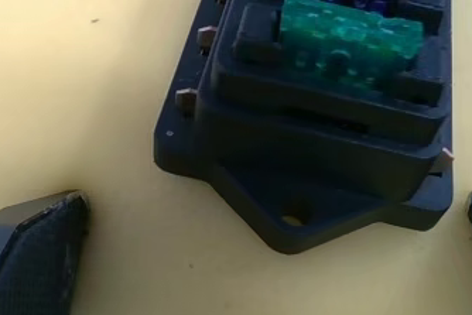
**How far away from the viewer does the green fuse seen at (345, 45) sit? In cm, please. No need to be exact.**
8

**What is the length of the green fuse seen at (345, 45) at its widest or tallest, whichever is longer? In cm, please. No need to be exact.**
2

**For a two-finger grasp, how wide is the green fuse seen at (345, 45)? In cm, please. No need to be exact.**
1

